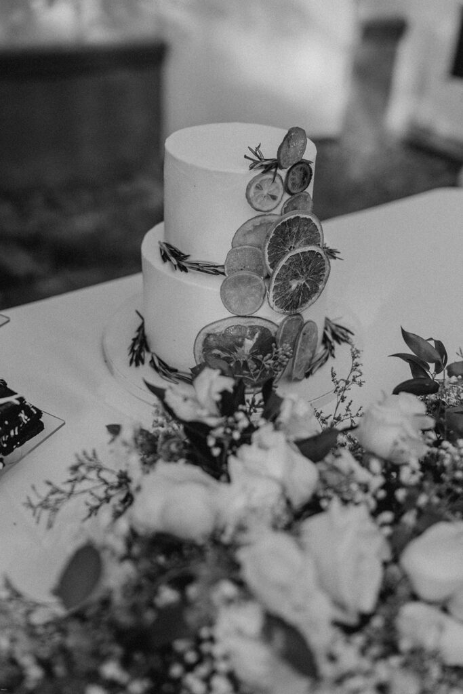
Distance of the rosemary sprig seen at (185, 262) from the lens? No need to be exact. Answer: It's about 46 inches away.
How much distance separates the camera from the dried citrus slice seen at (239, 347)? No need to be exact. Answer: Maybe 46 inches.
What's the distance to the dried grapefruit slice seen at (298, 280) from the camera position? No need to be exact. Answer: 46 inches, roughly.
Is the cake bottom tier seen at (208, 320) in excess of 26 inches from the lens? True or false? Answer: true
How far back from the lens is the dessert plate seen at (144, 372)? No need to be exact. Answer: Depth: 49 inches.
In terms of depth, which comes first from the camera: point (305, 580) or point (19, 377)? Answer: The nearer one is point (305, 580).
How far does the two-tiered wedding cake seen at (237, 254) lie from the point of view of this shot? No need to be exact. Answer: It's about 45 inches away.
